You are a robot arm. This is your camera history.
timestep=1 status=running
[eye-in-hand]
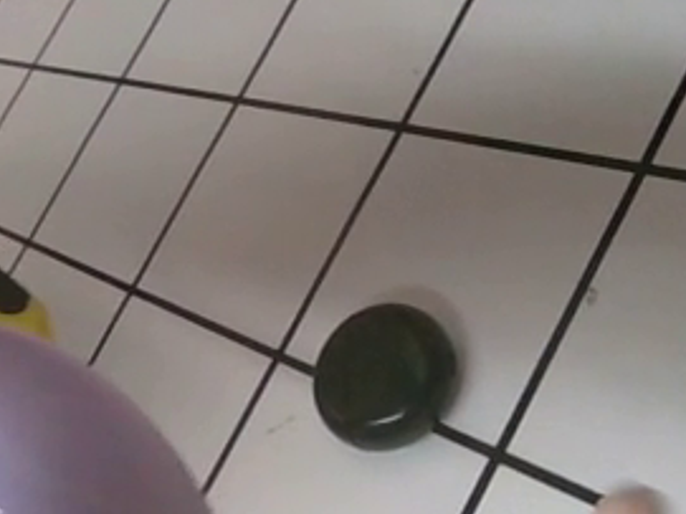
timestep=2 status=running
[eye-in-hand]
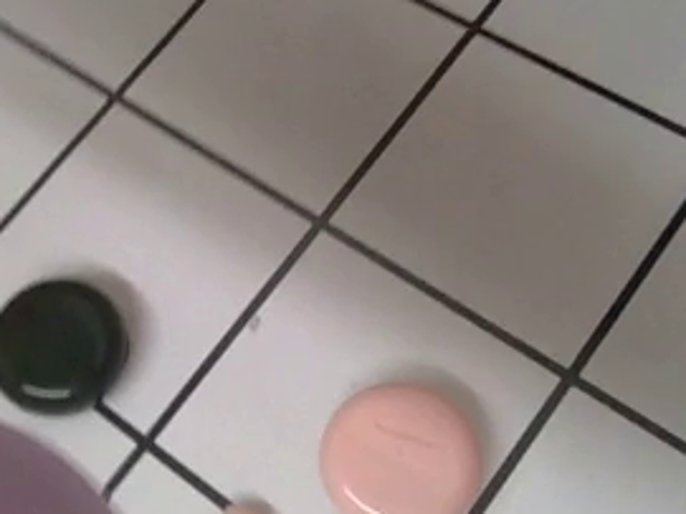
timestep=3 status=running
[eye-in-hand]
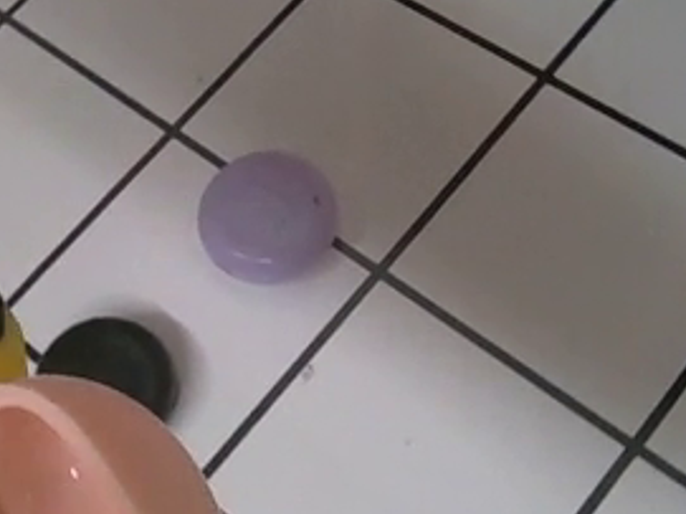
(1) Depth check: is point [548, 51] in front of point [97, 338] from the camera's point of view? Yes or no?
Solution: no
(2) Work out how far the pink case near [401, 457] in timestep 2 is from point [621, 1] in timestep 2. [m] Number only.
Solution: 0.200
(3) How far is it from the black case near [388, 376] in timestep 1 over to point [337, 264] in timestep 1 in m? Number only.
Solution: 0.071
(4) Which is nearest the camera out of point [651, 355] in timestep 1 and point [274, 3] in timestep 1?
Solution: point [651, 355] in timestep 1
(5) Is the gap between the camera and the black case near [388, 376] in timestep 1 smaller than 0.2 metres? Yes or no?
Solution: no
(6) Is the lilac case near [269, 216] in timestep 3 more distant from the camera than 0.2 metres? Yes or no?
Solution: yes
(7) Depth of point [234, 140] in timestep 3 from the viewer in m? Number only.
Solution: 0.383
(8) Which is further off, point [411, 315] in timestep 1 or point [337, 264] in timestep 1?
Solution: point [337, 264] in timestep 1
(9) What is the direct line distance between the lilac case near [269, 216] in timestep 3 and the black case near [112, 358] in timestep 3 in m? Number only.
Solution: 0.072
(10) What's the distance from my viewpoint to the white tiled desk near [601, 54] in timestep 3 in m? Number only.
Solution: 0.392
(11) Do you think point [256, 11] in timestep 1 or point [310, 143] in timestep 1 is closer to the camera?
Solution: point [310, 143] in timestep 1
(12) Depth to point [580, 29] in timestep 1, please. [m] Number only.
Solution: 0.369
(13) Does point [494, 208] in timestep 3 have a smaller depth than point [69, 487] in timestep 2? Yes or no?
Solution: no
